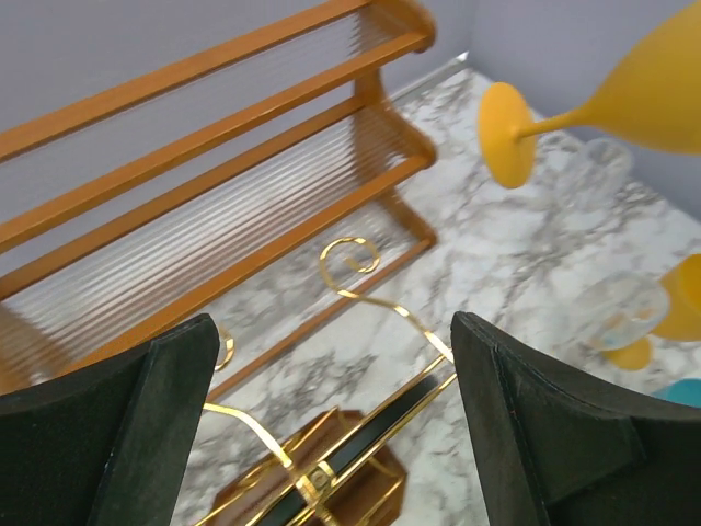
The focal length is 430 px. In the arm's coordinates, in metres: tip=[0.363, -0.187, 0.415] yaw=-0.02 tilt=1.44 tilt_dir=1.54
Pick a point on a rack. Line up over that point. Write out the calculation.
Rack: pixel (362, 427)
Going straight down, the gripper lands at: (331, 473)
Gap right in the picture ≈ 0.017 m
Gap up in the picture ≈ -0.010 m (as if seen from straight overhead; perspective puts the point's pixel above the landing spot)
Picture right, in the arm's axes = (cos(yaw), sin(yaw)) = (cos(-0.02), sin(-0.02)) = (1.000, -0.020)
Picture up, in the arm's axes = (-sin(yaw), cos(yaw)) = (0.020, 1.000)
Move = gap right · picture right + gap up · picture up = 0.017 · (1.000, -0.020) + (-0.010) · (0.020, 1.000) = (0.017, -0.010) m
New position = tip + move = (0.363, -0.187) + (0.017, -0.010) = (0.380, -0.197) m
Distance to move = √(0.017² + (-0.010)²) = 0.01972 m
Already lined up (within 0.02 m)? 0.01972 < 0.02, so yes
